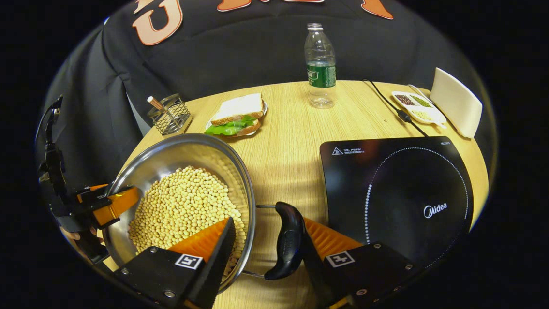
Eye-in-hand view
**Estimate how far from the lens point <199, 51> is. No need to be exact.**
43cm

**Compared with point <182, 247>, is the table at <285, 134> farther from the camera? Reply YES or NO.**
YES

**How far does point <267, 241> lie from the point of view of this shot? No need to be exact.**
16cm

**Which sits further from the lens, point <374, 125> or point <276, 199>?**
Point <374, 125>

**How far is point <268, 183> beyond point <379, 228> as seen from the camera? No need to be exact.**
12cm

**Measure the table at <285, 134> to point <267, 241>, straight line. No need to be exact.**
21cm

